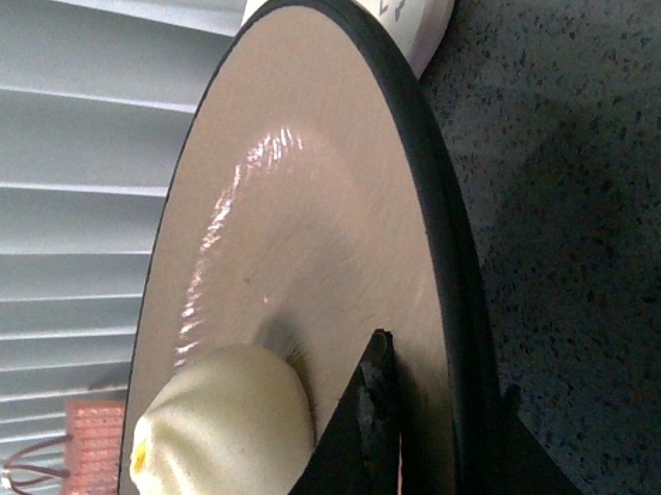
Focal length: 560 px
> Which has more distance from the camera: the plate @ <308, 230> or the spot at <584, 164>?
the plate @ <308, 230>
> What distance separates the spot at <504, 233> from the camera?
159 mm
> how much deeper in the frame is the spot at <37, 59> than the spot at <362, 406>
434 mm
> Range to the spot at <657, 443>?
112 mm
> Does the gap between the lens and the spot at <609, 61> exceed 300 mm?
no
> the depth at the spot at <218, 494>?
130 mm
